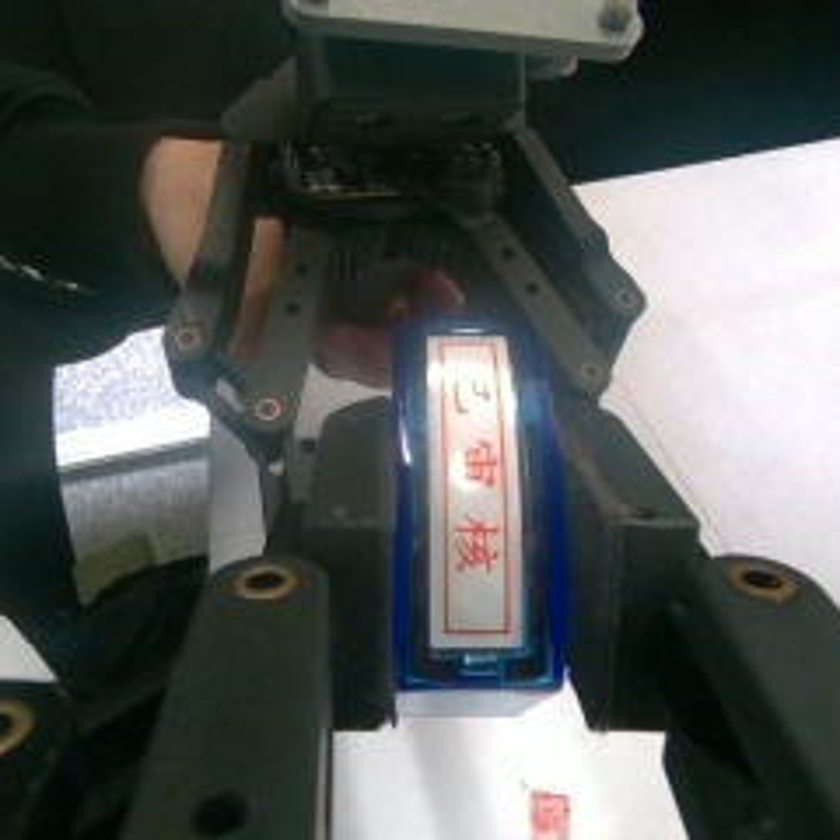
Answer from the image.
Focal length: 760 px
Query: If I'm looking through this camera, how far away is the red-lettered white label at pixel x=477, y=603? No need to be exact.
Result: 0.08m
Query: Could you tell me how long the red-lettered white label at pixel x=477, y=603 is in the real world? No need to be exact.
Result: 0.04m
